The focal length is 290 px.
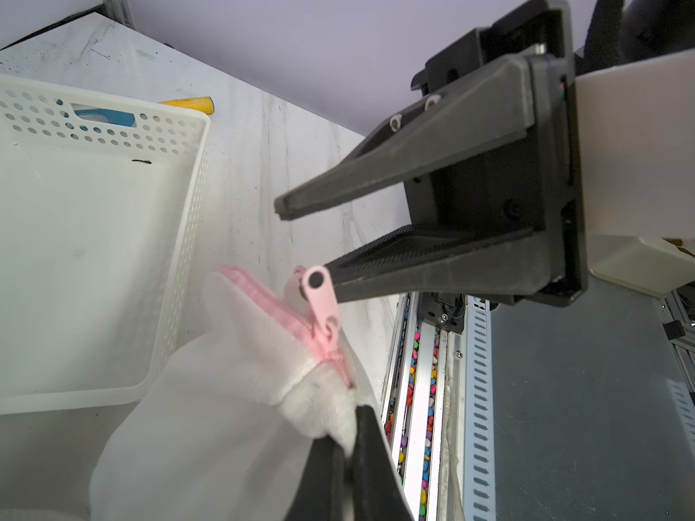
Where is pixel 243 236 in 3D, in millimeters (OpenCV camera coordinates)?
(-147, -32, 418)

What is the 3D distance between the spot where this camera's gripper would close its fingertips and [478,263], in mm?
64

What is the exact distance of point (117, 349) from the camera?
1.011ft

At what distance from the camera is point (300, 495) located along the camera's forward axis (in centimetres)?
6.2

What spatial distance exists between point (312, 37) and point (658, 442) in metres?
0.856

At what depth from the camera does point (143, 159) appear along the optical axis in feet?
1.421

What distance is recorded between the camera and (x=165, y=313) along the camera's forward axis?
10.38 inches

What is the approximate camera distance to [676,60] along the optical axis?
7.5 cm

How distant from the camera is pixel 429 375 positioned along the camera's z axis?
39.3 cm

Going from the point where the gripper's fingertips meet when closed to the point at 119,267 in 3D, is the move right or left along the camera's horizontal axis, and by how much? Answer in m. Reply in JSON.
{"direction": "left", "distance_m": 0.268}

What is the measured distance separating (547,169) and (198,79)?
65.3 centimetres

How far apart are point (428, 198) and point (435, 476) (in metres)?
0.330

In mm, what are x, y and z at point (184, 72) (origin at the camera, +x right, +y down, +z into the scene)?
(-308, -335, 558)

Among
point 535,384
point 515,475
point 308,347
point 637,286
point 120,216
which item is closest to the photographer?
point 308,347

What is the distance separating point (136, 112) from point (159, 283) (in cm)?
21.2

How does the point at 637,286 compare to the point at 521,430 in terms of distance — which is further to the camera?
the point at 637,286

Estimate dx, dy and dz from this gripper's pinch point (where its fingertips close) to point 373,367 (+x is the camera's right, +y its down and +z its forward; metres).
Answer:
(0.032, 0.078, 0.280)

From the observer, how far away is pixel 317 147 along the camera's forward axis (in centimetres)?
55.8

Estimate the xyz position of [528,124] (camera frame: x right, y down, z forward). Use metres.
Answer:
(0.055, -0.039, 0.088)

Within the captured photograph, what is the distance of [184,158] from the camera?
439 millimetres

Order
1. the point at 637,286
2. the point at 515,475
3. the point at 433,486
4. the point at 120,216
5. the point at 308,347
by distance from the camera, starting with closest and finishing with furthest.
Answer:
the point at 308,347
the point at 433,486
the point at 515,475
the point at 120,216
the point at 637,286

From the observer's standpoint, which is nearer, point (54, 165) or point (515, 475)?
point (515, 475)

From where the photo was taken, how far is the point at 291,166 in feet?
1.688

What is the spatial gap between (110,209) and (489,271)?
45.6 centimetres

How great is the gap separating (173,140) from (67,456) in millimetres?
354

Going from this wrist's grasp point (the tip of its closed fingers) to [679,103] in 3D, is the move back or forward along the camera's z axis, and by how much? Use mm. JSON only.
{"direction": "back", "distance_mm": 19}

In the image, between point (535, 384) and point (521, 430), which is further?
point (535, 384)
